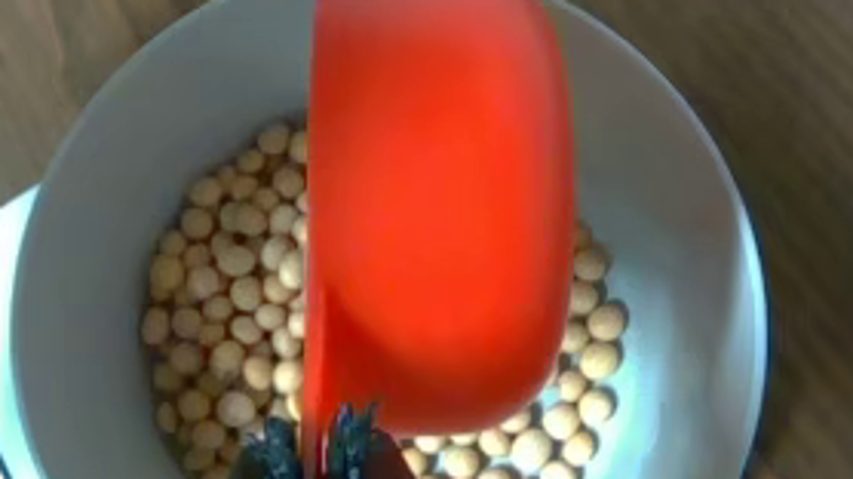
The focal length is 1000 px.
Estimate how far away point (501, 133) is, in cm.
11.0
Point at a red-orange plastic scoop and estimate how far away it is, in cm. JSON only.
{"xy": [437, 290], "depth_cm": 10.6}
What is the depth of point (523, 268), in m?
0.108
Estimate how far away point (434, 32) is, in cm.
11.4
